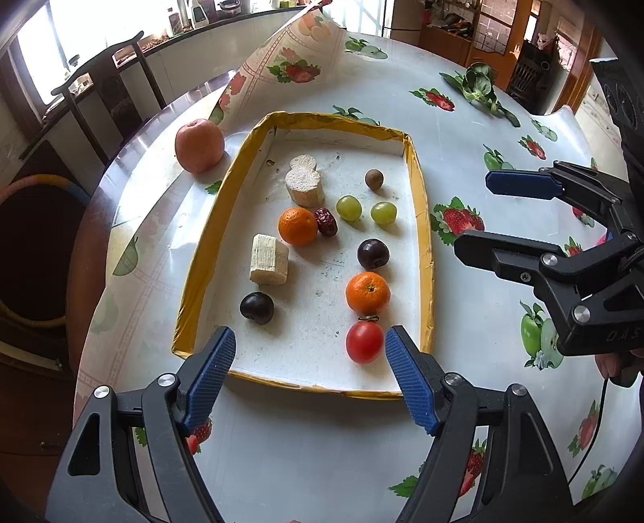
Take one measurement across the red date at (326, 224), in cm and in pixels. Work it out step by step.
Actual size ~ 2.9 cm
Opposite edges: (322, 208), (330, 237)
Size in pixels = sqrt((330 - 322)**2 + (237 - 208)**2) = 30 px
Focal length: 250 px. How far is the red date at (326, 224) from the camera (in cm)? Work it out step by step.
Distance from the camera = focal length * actual size / size in pixels = 250 * 2.9 / 30 = 24.2 cm
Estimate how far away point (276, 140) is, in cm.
30.2
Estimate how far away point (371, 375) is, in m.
0.180
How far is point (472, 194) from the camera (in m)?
0.272
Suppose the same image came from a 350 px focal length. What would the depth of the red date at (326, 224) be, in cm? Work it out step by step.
Distance from the camera = focal length * actual size / size in pixels = 350 * 2.9 / 30 = 33.8 cm
